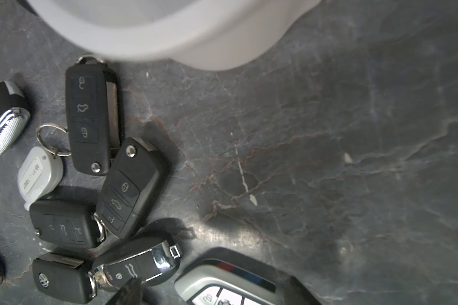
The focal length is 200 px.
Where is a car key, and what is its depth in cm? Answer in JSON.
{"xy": [92, 99], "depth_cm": 11.5}
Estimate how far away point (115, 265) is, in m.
0.13
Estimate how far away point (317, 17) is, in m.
0.08
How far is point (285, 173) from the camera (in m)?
0.10
